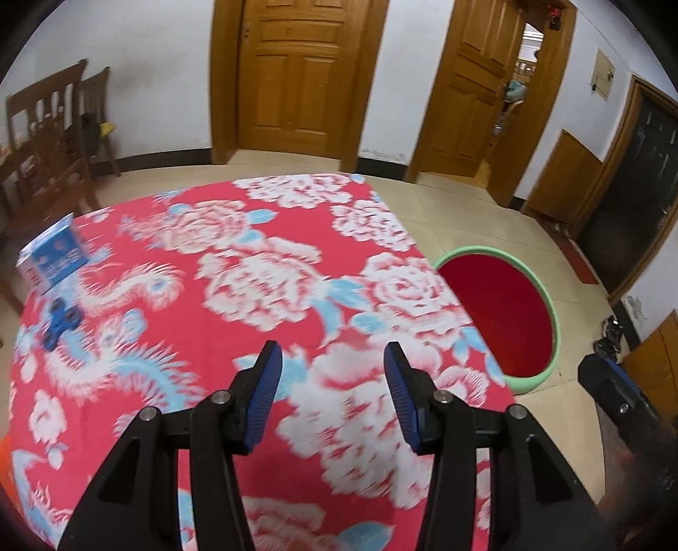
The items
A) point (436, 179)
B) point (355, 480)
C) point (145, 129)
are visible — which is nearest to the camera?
point (355, 480)

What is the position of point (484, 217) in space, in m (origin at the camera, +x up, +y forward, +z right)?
(0.443, 1.587, 1.045)

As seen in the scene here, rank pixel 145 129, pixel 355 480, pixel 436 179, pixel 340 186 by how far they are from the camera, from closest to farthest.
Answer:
pixel 355 480
pixel 340 186
pixel 145 129
pixel 436 179

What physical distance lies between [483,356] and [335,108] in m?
1.77

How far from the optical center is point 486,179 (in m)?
2.12

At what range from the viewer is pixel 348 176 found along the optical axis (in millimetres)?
432

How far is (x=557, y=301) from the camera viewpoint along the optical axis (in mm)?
1141

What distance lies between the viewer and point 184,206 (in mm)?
320

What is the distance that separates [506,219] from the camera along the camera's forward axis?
1661mm

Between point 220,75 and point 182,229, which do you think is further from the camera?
point 220,75

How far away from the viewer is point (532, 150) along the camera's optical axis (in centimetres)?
138.7

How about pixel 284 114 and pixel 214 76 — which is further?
pixel 284 114

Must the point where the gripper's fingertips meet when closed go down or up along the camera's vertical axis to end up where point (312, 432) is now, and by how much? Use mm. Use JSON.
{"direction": "down", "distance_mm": 76}

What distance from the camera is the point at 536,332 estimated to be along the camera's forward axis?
33.3cm

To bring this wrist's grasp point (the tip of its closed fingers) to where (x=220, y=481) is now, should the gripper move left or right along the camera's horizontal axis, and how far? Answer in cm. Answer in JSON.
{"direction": "left", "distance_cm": 2.7}

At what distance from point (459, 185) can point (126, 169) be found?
8.877 ft

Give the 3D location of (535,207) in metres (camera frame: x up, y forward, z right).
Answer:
(0.653, 1.758, 1.790)

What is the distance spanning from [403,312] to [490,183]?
233.3 cm

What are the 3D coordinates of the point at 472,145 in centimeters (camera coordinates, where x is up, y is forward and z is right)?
(116.5, 180.2, 117.5)

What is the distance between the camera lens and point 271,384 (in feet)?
0.33

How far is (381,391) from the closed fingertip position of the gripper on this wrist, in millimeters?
92

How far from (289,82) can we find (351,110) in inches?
18.72

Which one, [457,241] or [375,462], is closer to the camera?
[375,462]

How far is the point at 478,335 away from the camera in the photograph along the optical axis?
0.24 meters

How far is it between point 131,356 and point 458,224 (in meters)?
1.64

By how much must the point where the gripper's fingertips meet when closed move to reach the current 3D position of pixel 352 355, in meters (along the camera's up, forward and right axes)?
(-0.028, 0.083, 0.015)

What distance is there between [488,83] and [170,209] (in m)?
2.27
